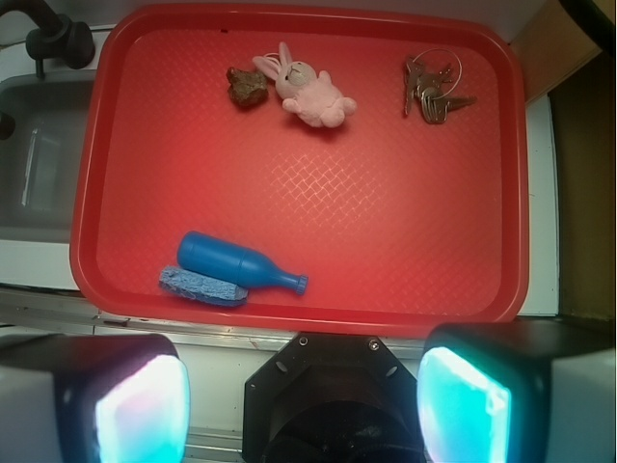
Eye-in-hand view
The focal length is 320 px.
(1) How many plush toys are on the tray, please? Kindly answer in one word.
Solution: One
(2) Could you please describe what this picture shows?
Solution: A red tray holds a pink plush bunny, a small brown rock-like object, a bunch of keys, a blue bottle and a rough blue piece, with gripper parts visible at the bottom edge.
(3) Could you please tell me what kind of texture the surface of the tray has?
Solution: A fine crisscross texture
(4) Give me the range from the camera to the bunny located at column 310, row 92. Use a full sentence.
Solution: The distance from the camera to the bunny located at column 310, row 92 comes out to 27.1 centimetres.
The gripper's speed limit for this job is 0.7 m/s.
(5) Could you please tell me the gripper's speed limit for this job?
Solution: 0.7 m/s
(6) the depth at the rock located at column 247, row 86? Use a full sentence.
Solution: The depth of the rock located at column 247, row 86 is 27.9 centimetres.
